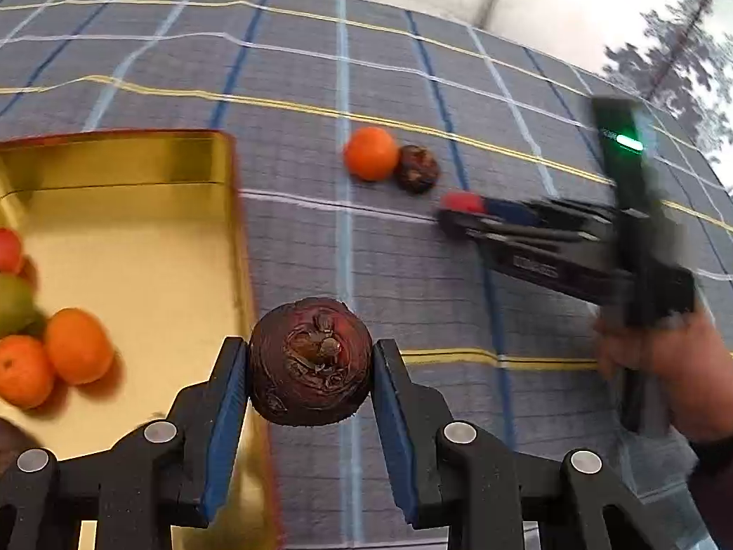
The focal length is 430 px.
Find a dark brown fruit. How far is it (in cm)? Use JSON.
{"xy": [311, 370], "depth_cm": 10.0}
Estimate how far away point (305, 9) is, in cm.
50.6
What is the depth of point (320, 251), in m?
0.271
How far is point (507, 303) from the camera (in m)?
0.270
